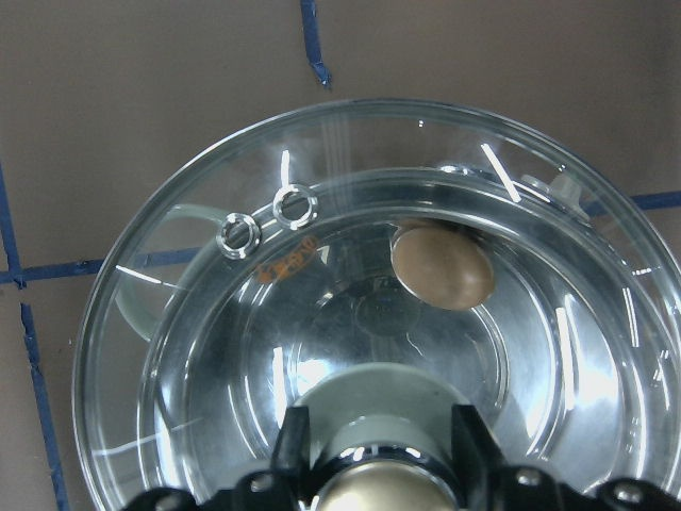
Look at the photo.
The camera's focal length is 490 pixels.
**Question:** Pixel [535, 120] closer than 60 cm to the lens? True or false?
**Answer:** True.

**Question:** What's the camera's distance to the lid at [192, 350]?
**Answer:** 22.6 cm.

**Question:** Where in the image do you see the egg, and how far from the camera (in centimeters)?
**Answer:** [441, 264], 26.0 cm

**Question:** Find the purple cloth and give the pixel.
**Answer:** There isn't a purple cloth in this view.

